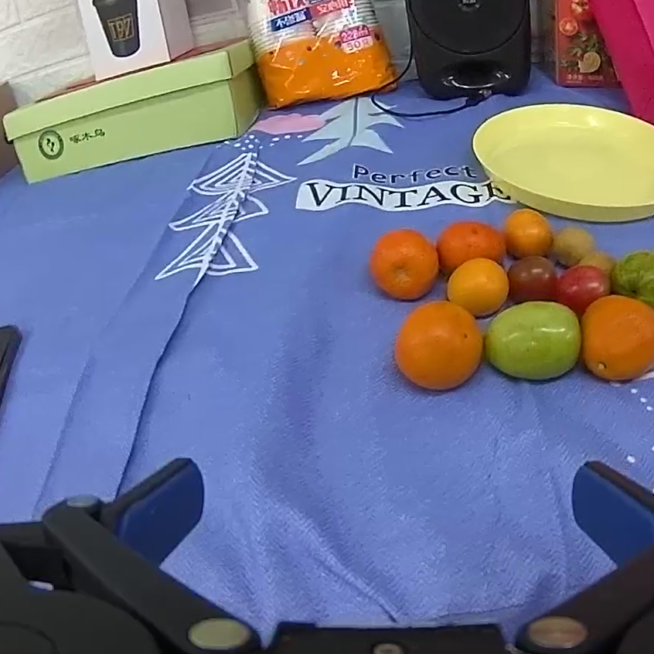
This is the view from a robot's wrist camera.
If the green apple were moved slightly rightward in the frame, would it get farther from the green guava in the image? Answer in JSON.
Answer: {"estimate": "no"}
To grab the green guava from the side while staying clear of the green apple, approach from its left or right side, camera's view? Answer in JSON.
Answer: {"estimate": "right"}
